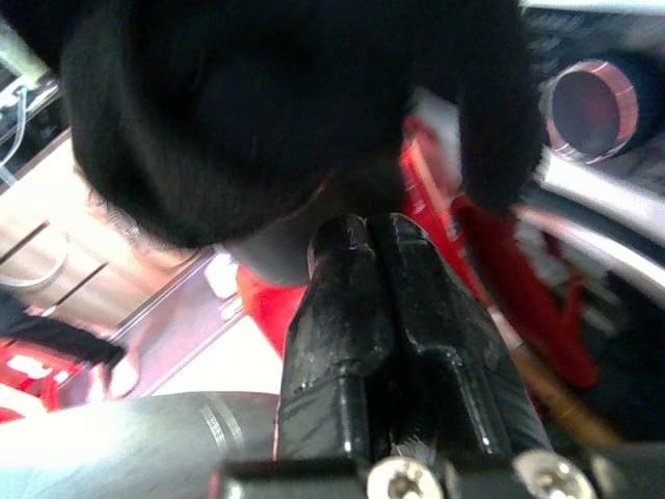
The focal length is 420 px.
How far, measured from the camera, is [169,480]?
9.17 inches

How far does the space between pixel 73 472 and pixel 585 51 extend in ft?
1.103

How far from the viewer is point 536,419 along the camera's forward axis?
0.232 ft

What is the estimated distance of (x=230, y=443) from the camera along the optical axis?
255mm

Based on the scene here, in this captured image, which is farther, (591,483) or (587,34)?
(587,34)

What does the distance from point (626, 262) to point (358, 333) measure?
0.846 feet

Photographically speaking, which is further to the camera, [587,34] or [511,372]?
[587,34]

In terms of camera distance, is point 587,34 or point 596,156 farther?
point 596,156

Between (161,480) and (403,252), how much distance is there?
9.19 inches

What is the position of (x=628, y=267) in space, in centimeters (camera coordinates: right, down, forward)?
(17.8, 1.5, 25.2)

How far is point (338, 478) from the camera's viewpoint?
0.192 feet

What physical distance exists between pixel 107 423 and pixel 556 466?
10.36 inches

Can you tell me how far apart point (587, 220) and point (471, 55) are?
0.798ft

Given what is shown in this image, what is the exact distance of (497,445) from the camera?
0.226ft

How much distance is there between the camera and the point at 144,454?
0.240 metres

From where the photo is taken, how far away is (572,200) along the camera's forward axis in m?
0.271

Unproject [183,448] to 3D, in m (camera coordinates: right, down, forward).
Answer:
(-0.091, 0.124, 0.250)

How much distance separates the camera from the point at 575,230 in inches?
10.78

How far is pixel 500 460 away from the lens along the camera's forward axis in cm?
6.1

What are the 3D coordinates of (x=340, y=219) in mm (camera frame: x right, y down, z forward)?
(1, -4, 82)

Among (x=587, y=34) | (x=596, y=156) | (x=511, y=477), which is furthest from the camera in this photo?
(x=596, y=156)

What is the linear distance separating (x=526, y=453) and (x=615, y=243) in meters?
0.238

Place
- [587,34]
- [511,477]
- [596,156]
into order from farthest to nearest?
[596,156], [587,34], [511,477]
